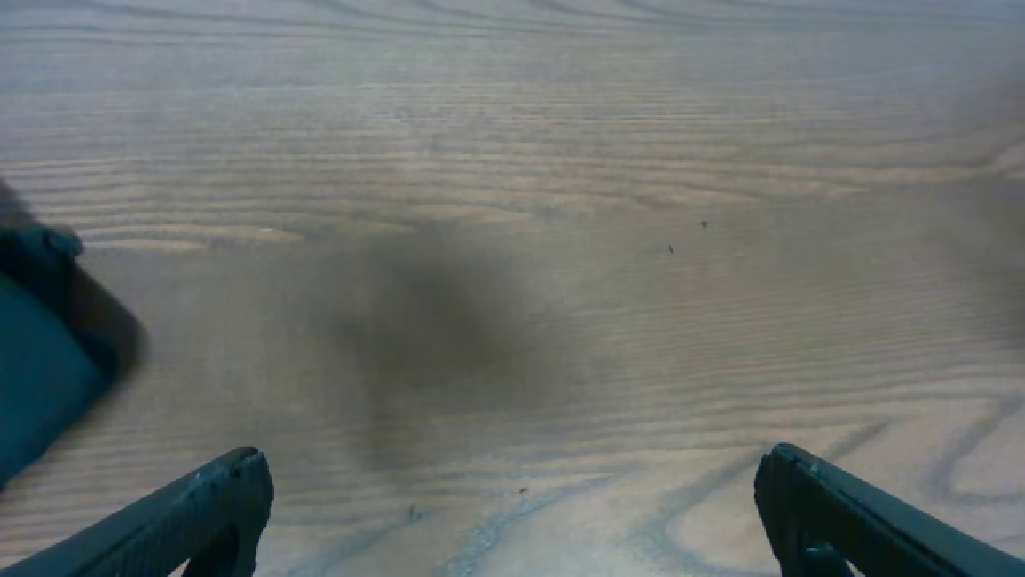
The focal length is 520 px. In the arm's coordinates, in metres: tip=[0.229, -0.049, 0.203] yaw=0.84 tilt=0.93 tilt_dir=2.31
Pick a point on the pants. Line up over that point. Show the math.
Pants: at (39, 377)
Going straight down, the gripper lands at: (460, 526)
Error right in the picture ≈ -0.210 m
Error up in the picture ≈ 0.062 m
Picture right, in the arm's axes = (cos(yaw), sin(yaw)) = (cos(0.84), sin(0.84)) = (0.667, 0.745)
Picture up, in the arm's axes = (-sin(yaw), cos(yaw)) = (-0.745, 0.667)
Move = error right * picture right + error up * picture up = -0.210 * (0.667, 0.745) + 0.062 * (-0.745, 0.667) = (-0.186, -0.115) m
Target = tip + move = (0.229, -0.049) + (-0.186, -0.115) = (0.043, -0.164) m
Length of the move = sqrt((-0.186)^2 + (-0.115)^2) = 0.219 m
Lined up to begin with (within 0.02 m)? 0.219 >= 0.02, so no
